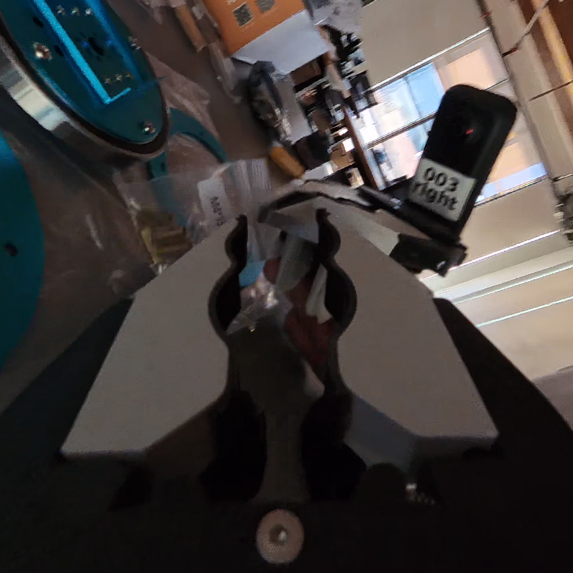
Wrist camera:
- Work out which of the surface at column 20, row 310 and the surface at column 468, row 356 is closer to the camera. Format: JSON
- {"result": "surface at column 468, row 356"}
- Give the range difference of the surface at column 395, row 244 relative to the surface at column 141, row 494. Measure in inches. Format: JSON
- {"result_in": 4.6}
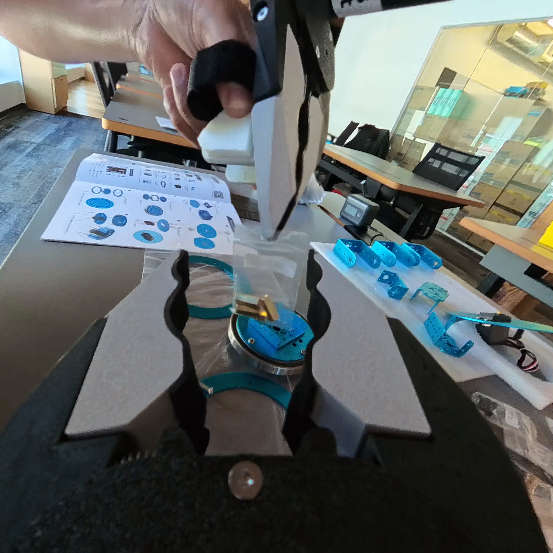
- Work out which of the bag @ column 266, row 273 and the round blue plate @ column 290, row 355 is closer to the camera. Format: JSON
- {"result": "bag"}
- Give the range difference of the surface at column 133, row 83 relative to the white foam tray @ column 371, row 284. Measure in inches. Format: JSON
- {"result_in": 71.4}
